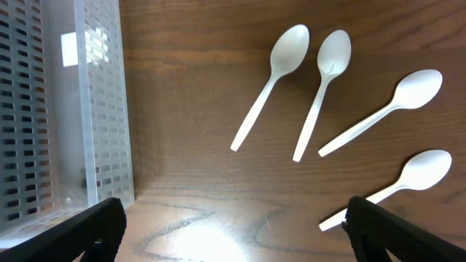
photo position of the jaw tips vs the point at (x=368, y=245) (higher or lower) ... Higher
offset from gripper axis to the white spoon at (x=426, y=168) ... Right: 22 centimetres, then down: 8 centimetres
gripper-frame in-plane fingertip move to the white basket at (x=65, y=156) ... Left: 21 centimetres, then down: 9 centimetres
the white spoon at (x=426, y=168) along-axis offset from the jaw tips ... 15 centimetres
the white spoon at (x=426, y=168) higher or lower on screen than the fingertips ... Higher
